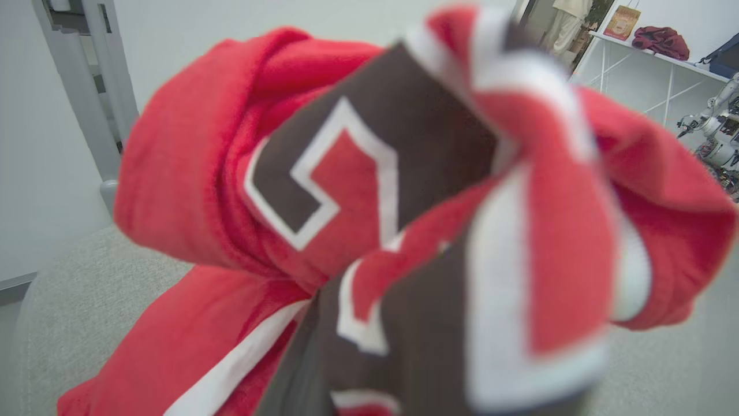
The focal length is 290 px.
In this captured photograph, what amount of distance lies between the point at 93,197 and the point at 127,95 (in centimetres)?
18.9

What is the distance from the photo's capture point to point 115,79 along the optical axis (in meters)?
0.39

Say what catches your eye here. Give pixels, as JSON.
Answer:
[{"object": "jersey", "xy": [191, 174]}]

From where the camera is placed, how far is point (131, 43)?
37.3 cm

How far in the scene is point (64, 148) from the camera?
396 millimetres

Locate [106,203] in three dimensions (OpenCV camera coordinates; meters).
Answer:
(-0.464, -0.042, 0.474)

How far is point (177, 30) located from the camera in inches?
15.41

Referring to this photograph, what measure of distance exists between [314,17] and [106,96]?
35.0cm

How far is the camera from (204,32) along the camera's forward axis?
40.9cm

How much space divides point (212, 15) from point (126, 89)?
0.556 ft

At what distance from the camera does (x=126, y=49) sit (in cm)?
37.5

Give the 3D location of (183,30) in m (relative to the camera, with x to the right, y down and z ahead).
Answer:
(-0.274, -0.287, 0.394)

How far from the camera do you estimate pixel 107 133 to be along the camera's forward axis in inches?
16.43

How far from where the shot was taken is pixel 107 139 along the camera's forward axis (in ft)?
1.39
